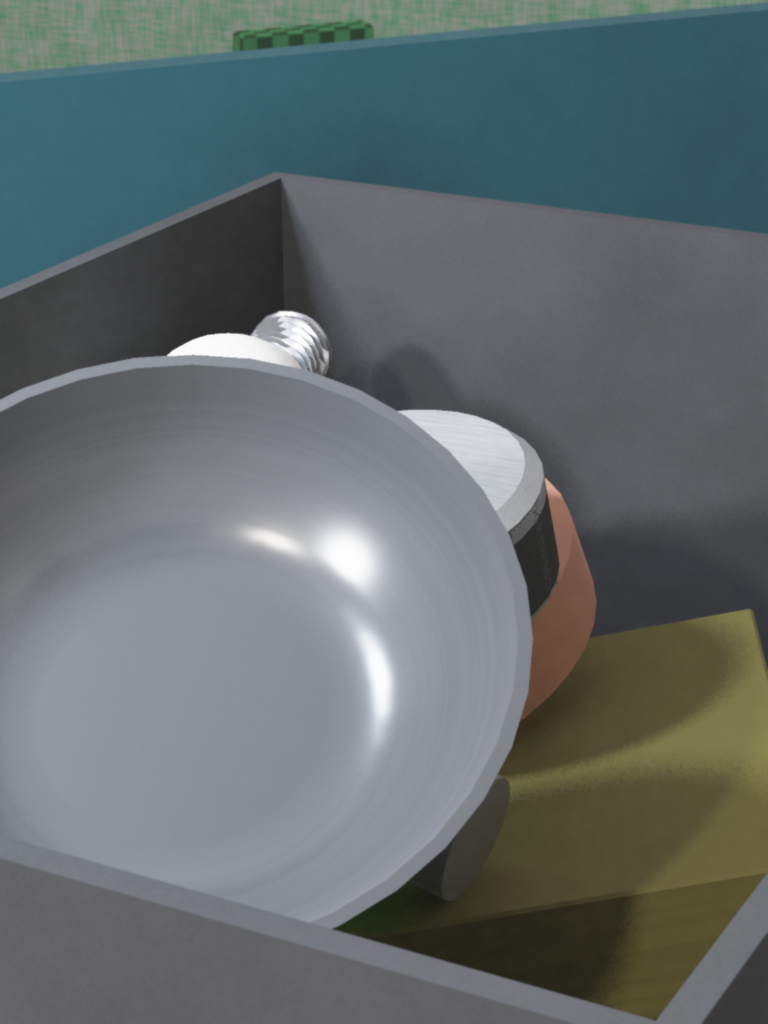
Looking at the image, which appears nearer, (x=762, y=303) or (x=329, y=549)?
(x=329, y=549)

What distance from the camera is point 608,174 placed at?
128.9 centimetres

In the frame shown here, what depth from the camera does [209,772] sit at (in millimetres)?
508

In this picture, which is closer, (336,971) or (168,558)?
(336,971)

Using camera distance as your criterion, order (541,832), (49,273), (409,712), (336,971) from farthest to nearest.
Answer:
1. (49,273)
2. (541,832)
3. (409,712)
4. (336,971)

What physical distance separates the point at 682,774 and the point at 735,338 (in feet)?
0.611

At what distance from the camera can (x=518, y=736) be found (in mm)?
622

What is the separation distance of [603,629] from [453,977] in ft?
1.437

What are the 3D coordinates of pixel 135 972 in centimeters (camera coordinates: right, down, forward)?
(-3.8, 7.1, 37.0)

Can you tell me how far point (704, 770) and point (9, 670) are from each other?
169 millimetres

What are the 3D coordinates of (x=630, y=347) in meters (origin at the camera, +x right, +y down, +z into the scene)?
(0.075, -0.050, 0.738)

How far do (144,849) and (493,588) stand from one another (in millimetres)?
90

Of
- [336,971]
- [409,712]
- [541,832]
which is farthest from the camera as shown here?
[541,832]

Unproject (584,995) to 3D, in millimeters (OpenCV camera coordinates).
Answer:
(44, 107, 532)

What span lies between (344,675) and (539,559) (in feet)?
0.294

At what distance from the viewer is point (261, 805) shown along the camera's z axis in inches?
19.82

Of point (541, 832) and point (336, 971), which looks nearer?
point (336, 971)

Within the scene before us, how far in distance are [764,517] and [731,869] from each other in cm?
22.8

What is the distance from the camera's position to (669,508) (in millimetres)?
750

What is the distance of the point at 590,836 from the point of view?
1.821 feet

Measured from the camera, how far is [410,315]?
771 millimetres

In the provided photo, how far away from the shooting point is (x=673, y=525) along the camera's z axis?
751 millimetres

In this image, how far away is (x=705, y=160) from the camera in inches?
51.64
